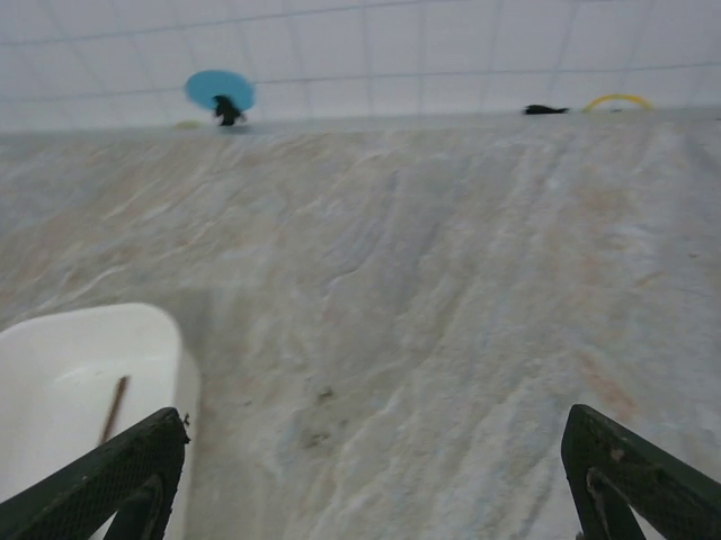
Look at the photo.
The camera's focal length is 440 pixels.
Question: How far does point <667, 435> lie from the point of view of this shot?
Answer: Estimated at 28.8 centimetres.

Question: Judge whether point <558, 153> lies more than 84 centimetres away from the camera.
Answer: No

Question: Distance from point <439, 493> to point <109, 489>?
Answer: 25.8 centimetres

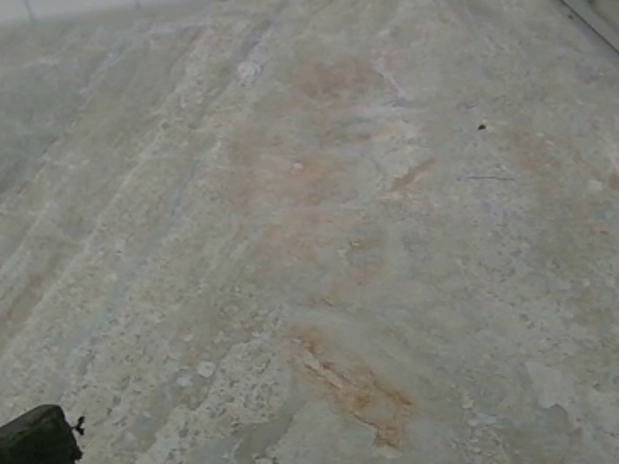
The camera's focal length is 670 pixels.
Question: How far does point <325, 388> lie from the point of view of this shot?
Answer: Estimated at 21.5 centimetres.

Question: Judge whether point <422, 434> lies more than 37 centimetres away from the camera.
Answer: No

Question: Distance from point <575, 310> to point <495, 101>?
Answer: 13.2 centimetres

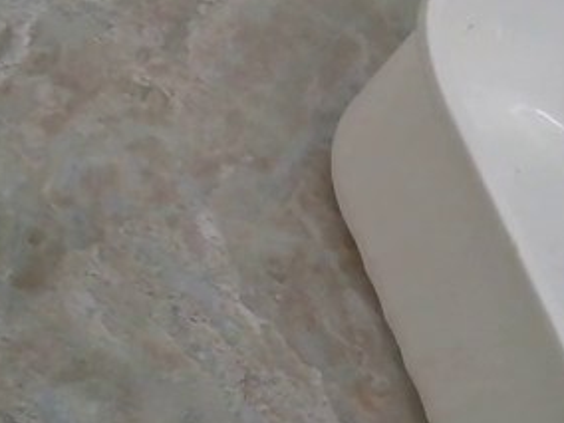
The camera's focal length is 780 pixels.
Question: How far does point <227, 151> lie from the point of view of this shot?
Answer: Estimated at 23.4 centimetres.

Question: Judge whether point <141, 24> lies more than 16 centimetres away from the camera.
Answer: Yes

Question: Distance from point <141, 24> to point <227, 151>?
Answer: 4.8 centimetres

